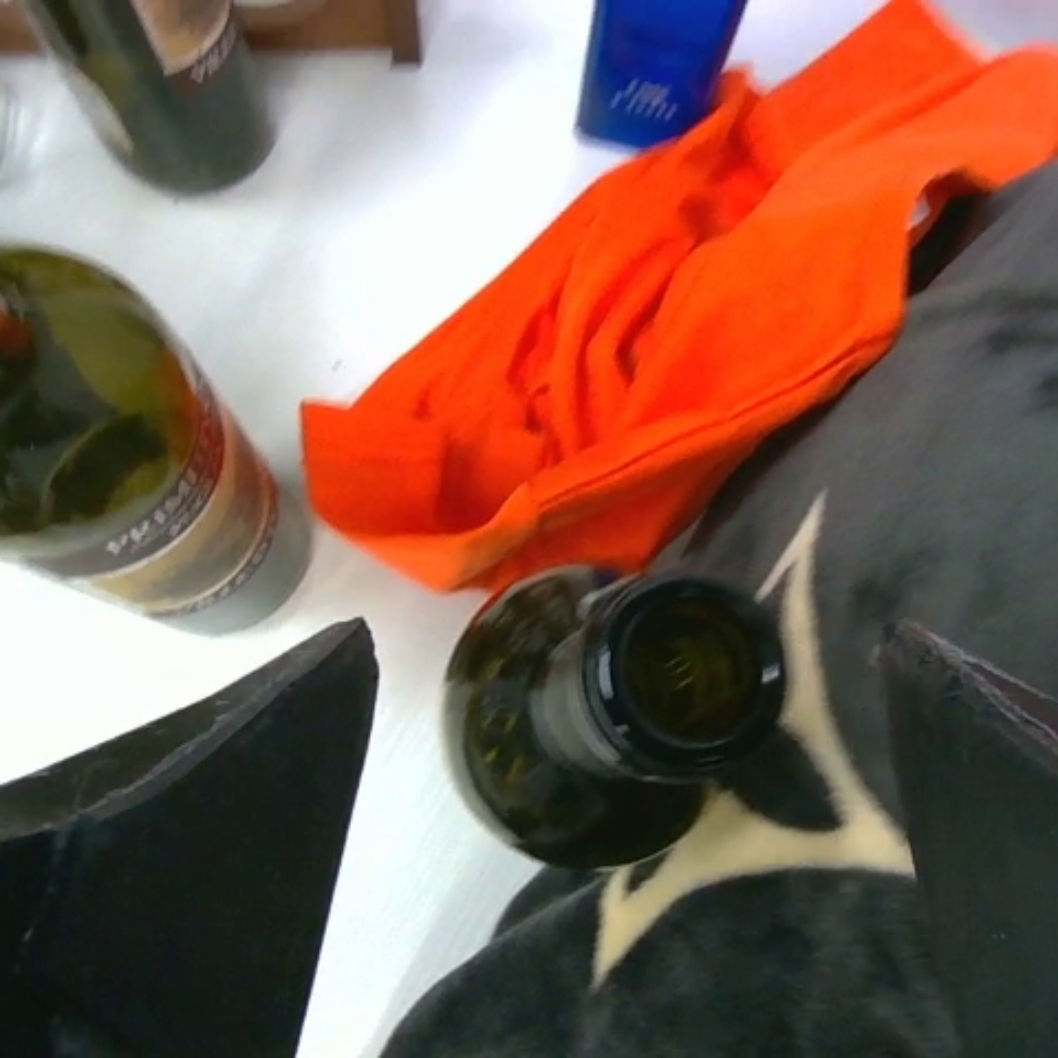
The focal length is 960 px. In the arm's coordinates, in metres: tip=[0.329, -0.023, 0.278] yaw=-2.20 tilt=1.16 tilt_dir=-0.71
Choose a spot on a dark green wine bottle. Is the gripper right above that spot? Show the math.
Dark green wine bottle: pixel (155, 60)
Going straight down, the gripper lands at: (624, 639)
Offset right in the image: about -0.146 m
Offset up in the image: about 0.234 m
Image right, in the arm's axes = (cos(yaw), sin(yaw)) = (cos(-2.20), sin(-2.20)) = (-0.589, -0.808)
Image up, in the arm's axes = (-sin(yaw), cos(yaw)) = (0.808, -0.589)
Move = offset right * image right + offset up * image up = -0.146 * (-0.589, -0.808) + 0.234 * (0.808, -0.589) = (0.275, -0.020) m
Goal = tip + move = (0.329, -0.023) + (0.275, -0.020) = (0.604, -0.043) m
Distance to move = sqrt(0.275^2 + (-0.020)^2) = 0.276 m
Lined up (within 0.02 m)? 0.276 >= 0.02, so no
